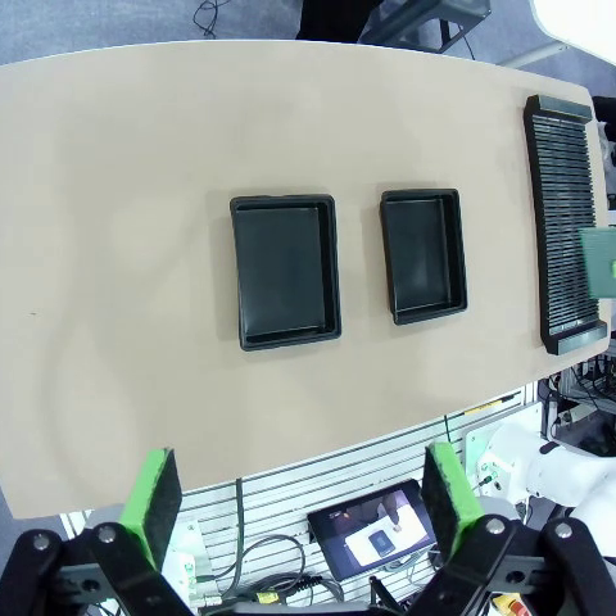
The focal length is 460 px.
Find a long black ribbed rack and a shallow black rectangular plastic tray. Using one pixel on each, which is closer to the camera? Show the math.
Long black ribbed rack: pixel (573, 326), depth: about 80.7 cm
Shallow black rectangular plastic tray: pixel (284, 234), depth: about 60.1 cm
Comparison: 60.1 < 80.7
Closer to the camera: shallow black rectangular plastic tray
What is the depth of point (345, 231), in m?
0.634
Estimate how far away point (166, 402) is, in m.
0.575
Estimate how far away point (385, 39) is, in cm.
144.6
